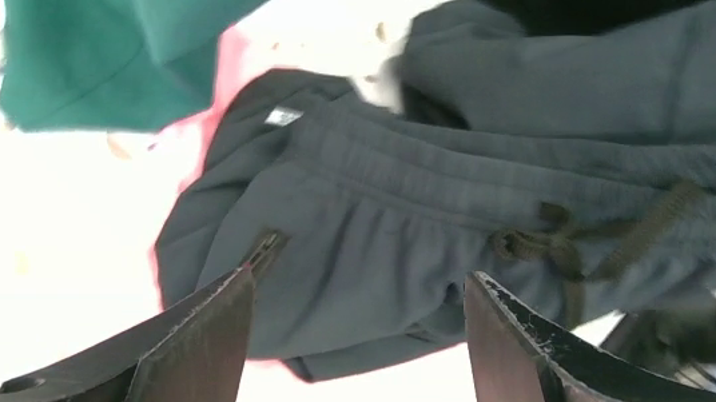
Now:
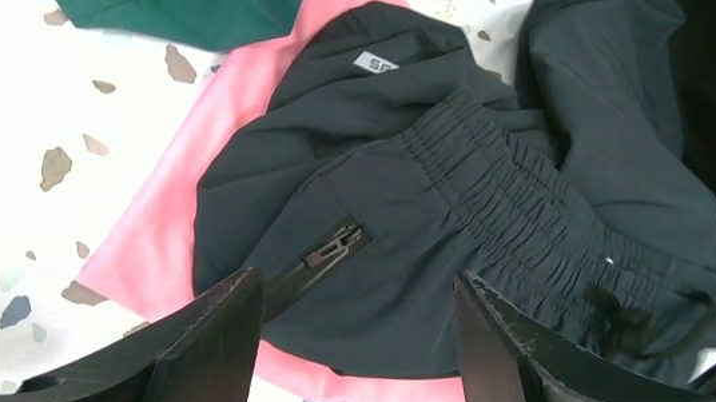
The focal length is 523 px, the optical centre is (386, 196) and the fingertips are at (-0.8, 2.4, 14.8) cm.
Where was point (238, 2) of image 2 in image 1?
[159, 88]
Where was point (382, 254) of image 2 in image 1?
[299, 245]
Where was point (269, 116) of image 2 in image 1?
[205, 177]
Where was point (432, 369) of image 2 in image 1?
[378, 334]
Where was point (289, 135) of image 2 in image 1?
[224, 189]
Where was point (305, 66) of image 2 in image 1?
[227, 130]
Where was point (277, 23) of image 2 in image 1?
[197, 98]
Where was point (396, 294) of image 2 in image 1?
[322, 272]
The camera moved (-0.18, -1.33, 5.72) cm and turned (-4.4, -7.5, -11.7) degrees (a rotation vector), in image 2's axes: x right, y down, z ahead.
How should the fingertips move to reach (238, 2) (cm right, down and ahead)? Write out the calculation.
In image 1: (159, 88)
Lens distortion: small
Without the rotation = (159, 88) rotated by (4.4, 7.5, 11.7) degrees = (262, 15)
Shift in x = 262 - 238 = 24 px
Pixels from centre = 262 - 386 = -124 px
Depth = (focal length * move right - pixels from centre * move ahead) / shift = (523 * (-0.18) - (-124) * 5.72) / 24 = (-94.14 - (-709.28)) / 24 = 615.14 / 24 = 25.6 cm
Right of the camera = (x - centre x) * depth / focal length = (238 - 386) * 25.6 / 523 = -7.2 cm
Down from the camera = (y - centre y) * depth / focal length = (2 - 196) * 25.6 / 523 = -9.5 cm
Offset = (right, down, depth) - fingertips = (-7.2, -9.5, 25.6) - (-0.8, 2.4, 14.8) = (-6.4, -11.9, 10.8) cm
Between the fingers? no
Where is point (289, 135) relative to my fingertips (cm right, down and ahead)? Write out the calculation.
In image 1: (224, 189)
Lens distortion: small
Without the rotation = (224, 189) rotated by (4.4, 7.5, 11.7) degrees = (304, 125)
Shift in x = 304 - 289 = 15 px
Pixels from centre = 304 - 386 = -82 px
Depth = (focal length * move right - pixels from centre * move ahead) / shift = (523 * (-0.18) - (-82) * 5.72) / 15 = (-94.14 - (-469.04)) / 15 = 374.9 / 15 = 25.0 cm
Right of the camera = (x - centre x) * depth / focal length = (289 - 386) * 25.0 / 523 = -4.6 cm
Down from the camera = (y - centre y) * depth / focal length = (135 - 196) * 25.0 / 523 = -2.9 cm
Offset = (right, down, depth) - fingertips = (-4.6, -2.9, 25.0) - (-0.8, 2.4, 14.8) = (-3.8, -5.3, 10.2) cm
Between the fingers? no
